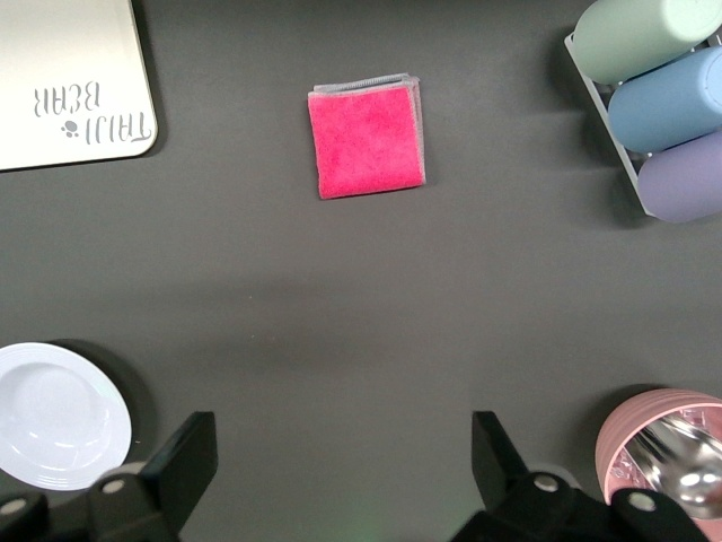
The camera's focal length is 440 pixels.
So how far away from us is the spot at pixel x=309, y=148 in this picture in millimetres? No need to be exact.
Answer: Approx. 505 mm.
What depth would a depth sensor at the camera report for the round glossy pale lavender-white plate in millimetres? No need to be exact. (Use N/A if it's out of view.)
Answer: Approx. 600 mm.
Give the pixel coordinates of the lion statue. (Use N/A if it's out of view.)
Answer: N/A
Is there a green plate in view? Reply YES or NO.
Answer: NO.
